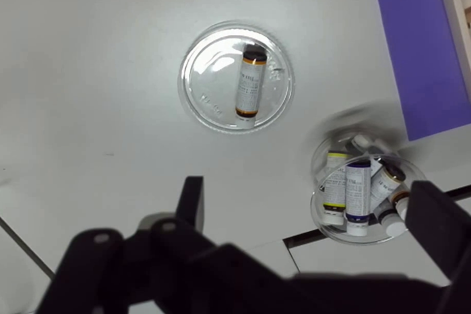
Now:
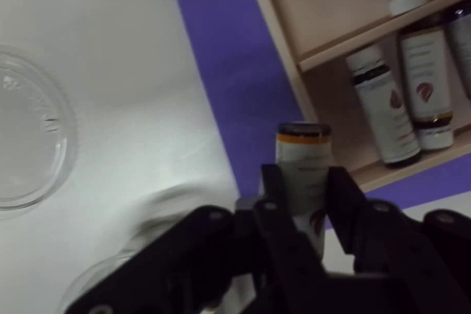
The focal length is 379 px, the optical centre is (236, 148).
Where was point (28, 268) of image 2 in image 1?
[254, 164]
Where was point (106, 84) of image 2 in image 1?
[316, 41]
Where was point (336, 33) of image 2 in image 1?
out of view
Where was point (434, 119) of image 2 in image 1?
out of view
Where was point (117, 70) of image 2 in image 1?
[324, 30]
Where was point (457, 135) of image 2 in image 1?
out of view
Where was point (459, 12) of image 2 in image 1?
out of view
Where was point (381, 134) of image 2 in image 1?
out of view
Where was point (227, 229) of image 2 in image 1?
on the gripper
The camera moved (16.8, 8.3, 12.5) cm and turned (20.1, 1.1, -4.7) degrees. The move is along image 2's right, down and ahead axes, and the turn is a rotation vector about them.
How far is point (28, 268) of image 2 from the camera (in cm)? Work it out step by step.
In image 1: (254, 164)
Lens distortion: small
Without the rotation = (254, 164) rotated by (-20.1, -1.1, 4.7) degrees = (241, 306)
Shift in x = 241 - 28 = 213 px
Pixels from centre = 241 - 236 = 5 px
Depth = (focal length * move right - pixels from centre * move ahead) / shift = (379 * 16.8 - 5 * 12.5) / 213 = (6367.2 - 62.5) / 213 = 6304.7 / 213 = 29.6 cm
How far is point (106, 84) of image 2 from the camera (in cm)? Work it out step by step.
In image 1: (316, 41)
Lens distortion: small
Without the rotation = (316, 41) rotated by (-20.1, -1.1, 4.7) degrees = (309, 183)
Shift in x = 309 - 106 = 203 px
Pixels from centre = 309 - 236 = 73 px
Depth = (focal length * move right - pixels from centre * move ahead) / shift = (379 * 16.8 - 73 * 12.5) / 203 = (6367.2 - 912.5) / 203 = 5454.7 / 203 = 26.9 cm
